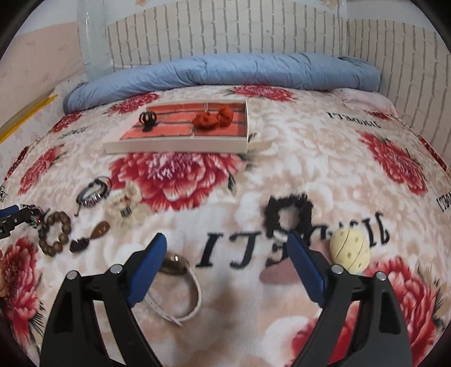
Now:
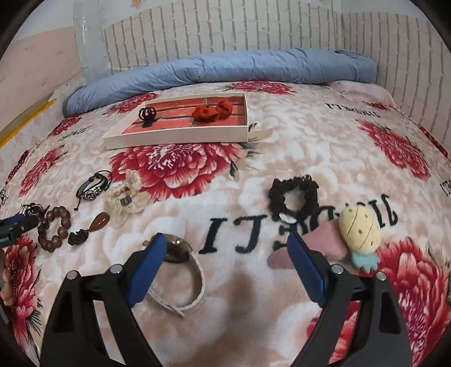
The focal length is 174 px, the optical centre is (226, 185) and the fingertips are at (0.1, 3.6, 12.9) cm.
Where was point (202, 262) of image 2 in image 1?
[198, 276]
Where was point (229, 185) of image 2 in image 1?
[226, 200]
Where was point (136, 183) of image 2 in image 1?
[135, 195]
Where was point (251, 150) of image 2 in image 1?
[250, 162]
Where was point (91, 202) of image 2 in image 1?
[91, 209]
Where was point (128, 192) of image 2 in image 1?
[128, 202]
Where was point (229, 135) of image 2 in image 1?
[228, 146]
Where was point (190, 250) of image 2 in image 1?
[187, 265]
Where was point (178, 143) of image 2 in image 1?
[177, 152]
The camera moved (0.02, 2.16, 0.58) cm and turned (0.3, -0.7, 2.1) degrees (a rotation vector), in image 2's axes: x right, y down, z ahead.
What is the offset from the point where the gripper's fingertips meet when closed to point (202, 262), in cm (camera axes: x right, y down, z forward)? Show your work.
Match in image 1: (198, 276)
Lens distortion: too large to triangulate
Estimated depth ≈ 15.9 cm
Right of the camera ≈ -2.4 cm
Down from the camera ≈ 7.6 cm
From the fingertips = (right, down, depth) - fingertips = (-2.4, 7.6, 15.9) - (0.1, 3.6, 12.9) = (-2.5, 4.0, 3.0) cm
Between the fingers? no
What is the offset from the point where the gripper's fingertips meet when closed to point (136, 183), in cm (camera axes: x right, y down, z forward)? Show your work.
Match in image 1: (135, 195)
Lens distortion: too large to triangulate
Estimated depth ≈ 20.8 cm
Right of the camera ≈ -11.9 cm
Down from the camera ≈ -0.2 cm
From the fingertips = (right, down, depth) - fingertips = (-11.9, -0.2, 20.8) - (0.1, 3.6, 12.9) = (-12.0, -3.8, 7.9) cm
Between the fingers? no
